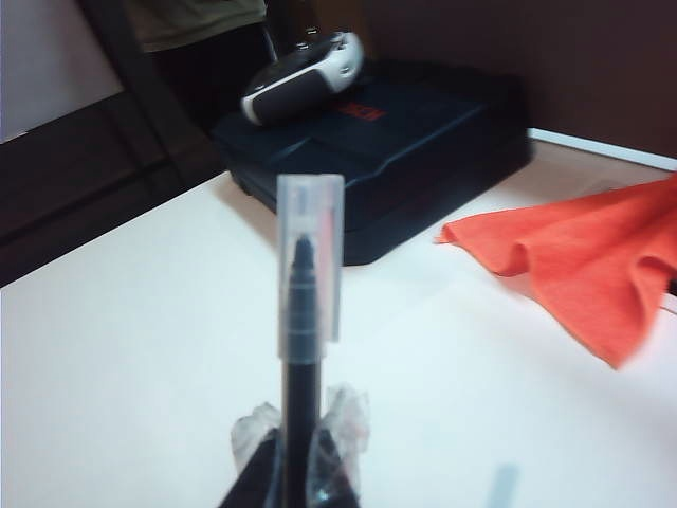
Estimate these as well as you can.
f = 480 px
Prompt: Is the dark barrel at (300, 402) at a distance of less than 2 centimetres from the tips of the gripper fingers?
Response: Yep

